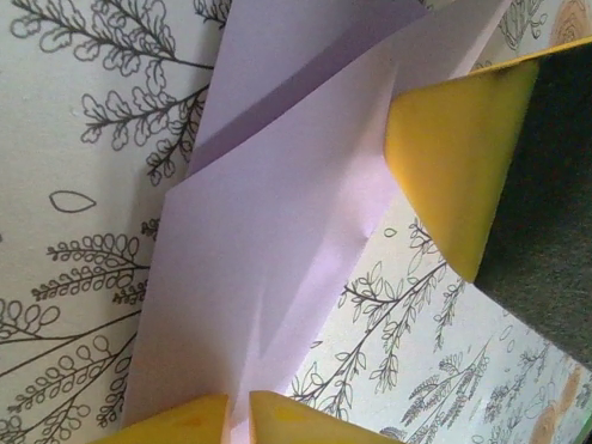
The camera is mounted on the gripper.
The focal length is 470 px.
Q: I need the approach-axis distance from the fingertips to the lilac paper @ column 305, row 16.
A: 1.3 in
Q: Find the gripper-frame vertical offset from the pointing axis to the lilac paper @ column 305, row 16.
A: 2.9 in up
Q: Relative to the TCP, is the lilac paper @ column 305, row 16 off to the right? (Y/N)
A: Y
